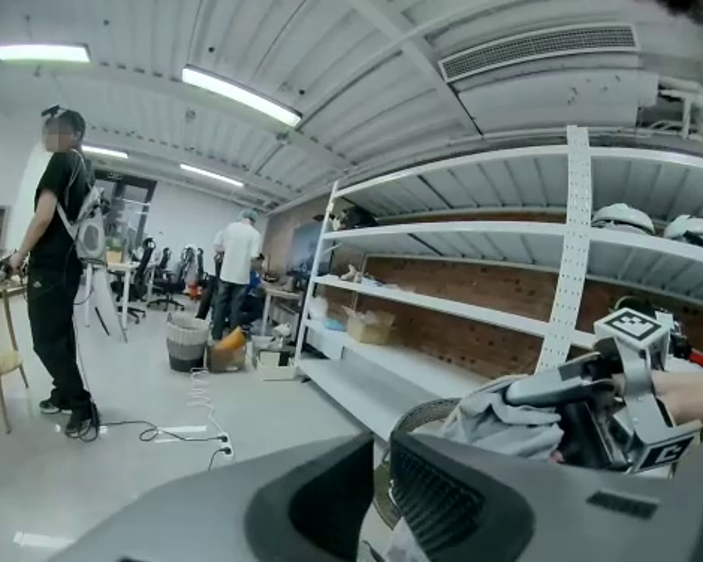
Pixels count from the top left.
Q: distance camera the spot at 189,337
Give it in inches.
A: 66.2 in
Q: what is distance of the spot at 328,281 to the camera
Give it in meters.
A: 1.965 m
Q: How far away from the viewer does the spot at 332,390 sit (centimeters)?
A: 162.2 cm
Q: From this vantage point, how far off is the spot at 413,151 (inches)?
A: 88.2 in
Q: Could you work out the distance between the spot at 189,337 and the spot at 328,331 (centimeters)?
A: 119.9 cm
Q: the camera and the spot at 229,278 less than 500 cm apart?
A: yes
